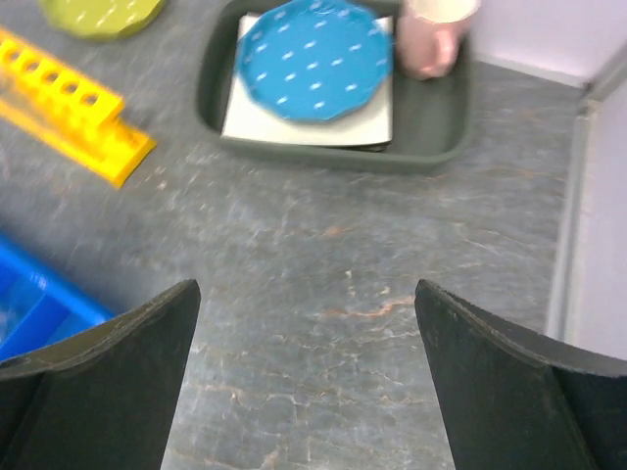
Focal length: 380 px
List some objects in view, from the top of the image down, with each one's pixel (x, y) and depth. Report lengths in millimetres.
1. pink mug: [429, 32], 459 mm
2. blue polka dot plate: [312, 61], 503 mm
3. dark green tray: [433, 118], 522 mm
4. white square plate: [245, 119], 491 mm
5. yellow plastic rack: [82, 121], 496 mm
6. blue plastic bin: [39, 308], 399 mm

